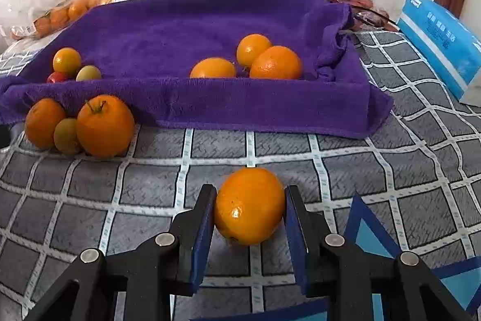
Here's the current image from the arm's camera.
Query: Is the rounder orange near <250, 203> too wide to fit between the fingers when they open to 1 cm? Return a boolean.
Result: True
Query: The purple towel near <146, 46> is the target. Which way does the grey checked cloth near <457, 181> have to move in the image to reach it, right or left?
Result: Left
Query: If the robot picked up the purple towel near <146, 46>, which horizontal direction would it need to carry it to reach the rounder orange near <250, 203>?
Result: Right
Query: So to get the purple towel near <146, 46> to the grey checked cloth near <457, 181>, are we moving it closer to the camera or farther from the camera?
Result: Closer
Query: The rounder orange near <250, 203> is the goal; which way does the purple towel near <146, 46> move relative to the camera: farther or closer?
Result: Closer
